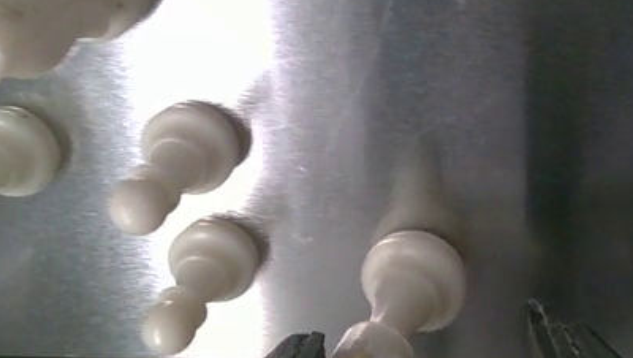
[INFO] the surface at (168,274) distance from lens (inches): 5.3
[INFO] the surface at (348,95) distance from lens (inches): 4.2
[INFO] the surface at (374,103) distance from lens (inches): 4.2
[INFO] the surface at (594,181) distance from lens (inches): 4.0
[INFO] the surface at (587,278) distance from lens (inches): 4.4
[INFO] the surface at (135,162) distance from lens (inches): 4.8
